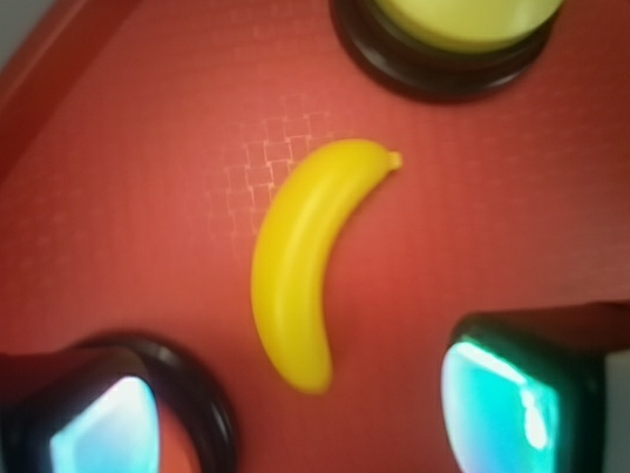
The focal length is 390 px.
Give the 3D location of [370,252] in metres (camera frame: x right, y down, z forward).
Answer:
(0.021, 0.006, 0.150)

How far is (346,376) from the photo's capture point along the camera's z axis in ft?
0.487

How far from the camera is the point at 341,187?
0.440ft

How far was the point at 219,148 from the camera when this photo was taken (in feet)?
0.489

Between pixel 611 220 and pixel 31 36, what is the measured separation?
0.806ft

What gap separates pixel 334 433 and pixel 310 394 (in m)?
0.018

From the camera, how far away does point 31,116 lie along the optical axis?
0.474ft

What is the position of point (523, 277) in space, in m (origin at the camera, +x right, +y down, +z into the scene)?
(0.082, 0.016, 0.152)

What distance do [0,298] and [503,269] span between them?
0.202 metres

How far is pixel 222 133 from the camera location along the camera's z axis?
14.9 cm

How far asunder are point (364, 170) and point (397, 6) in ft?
0.176

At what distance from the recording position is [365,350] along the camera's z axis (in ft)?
0.489

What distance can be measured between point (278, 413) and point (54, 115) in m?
0.148

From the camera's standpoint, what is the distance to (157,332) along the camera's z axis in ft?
0.482

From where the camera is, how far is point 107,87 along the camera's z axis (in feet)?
0.487

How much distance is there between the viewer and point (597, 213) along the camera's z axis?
0.153 meters

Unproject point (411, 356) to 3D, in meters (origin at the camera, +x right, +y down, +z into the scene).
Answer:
(0.037, 0.046, 0.149)

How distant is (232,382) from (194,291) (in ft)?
0.124
